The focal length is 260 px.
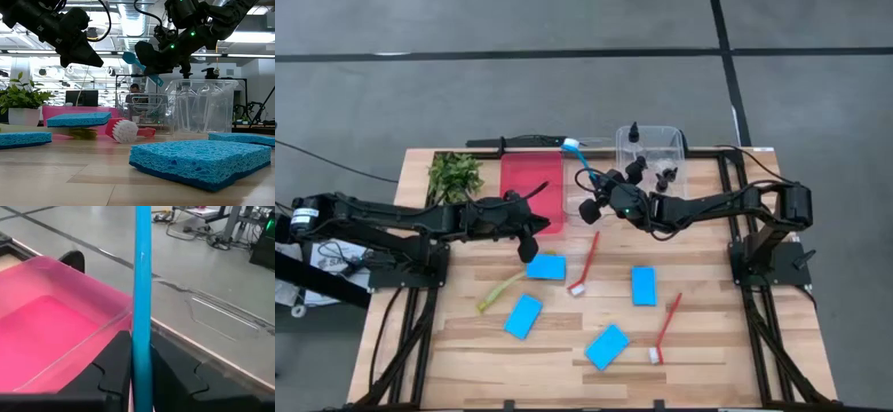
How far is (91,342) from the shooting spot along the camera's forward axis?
26.0 cm

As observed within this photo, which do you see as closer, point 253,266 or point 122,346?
point 122,346

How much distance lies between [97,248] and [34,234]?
743 mm

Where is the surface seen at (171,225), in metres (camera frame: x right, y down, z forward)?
(0.442, -1.117, 3.419)

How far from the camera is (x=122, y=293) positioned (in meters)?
0.34

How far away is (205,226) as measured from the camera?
3367mm

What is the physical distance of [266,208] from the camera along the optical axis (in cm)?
274.3

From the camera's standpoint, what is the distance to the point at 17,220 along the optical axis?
9.506 ft

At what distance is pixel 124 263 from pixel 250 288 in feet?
3.74

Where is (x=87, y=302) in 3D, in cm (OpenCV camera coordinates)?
(-7.9, -1.1, 39.7)

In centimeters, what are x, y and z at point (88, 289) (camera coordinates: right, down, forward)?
(-7.5, -3.1, 38.4)

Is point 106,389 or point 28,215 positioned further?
point 28,215

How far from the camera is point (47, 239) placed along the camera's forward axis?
102.05 inches

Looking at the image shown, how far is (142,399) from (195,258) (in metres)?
2.75

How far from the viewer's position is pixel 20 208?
10.475 feet

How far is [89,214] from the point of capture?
3.32 meters

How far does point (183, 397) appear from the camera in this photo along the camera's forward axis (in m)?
0.07

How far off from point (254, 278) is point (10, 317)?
8.236ft

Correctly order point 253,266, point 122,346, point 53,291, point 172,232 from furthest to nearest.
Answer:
point 172,232 → point 253,266 → point 53,291 → point 122,346

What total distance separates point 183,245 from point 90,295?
2.71 metres

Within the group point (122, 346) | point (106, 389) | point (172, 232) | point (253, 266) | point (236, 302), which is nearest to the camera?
point (106, 389)

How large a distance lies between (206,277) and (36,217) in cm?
219.2

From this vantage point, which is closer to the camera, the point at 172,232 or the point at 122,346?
the point at 122,346
